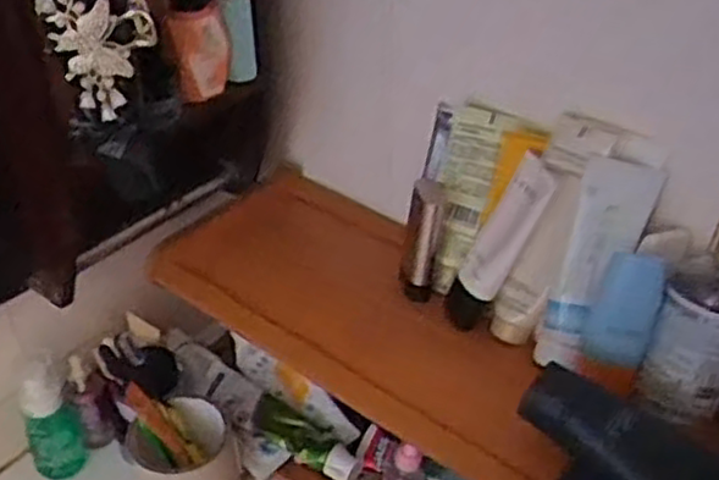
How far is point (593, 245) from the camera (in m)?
0.570
